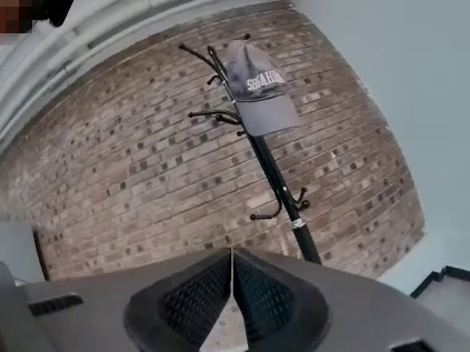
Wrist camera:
Please work out how wide the cap is.
A: 0.12 metres
B: 0.26 metres
A
